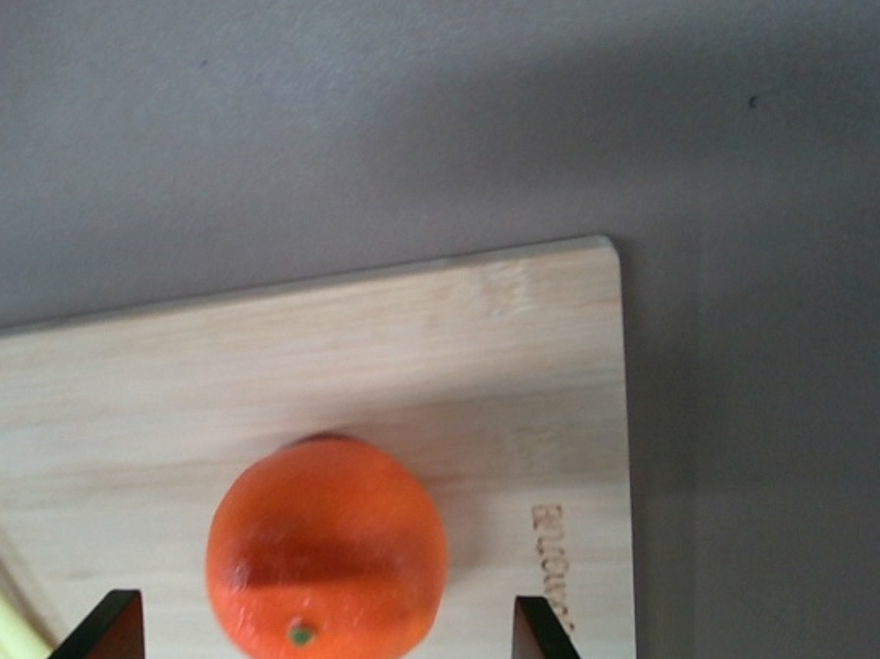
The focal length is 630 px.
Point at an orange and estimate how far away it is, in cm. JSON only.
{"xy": [327, 559], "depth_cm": 17.5}
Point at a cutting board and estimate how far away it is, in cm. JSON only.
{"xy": [250, 417], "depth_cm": 21.8}
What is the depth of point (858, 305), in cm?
17.9
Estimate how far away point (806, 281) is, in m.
0.179
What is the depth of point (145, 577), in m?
0.261
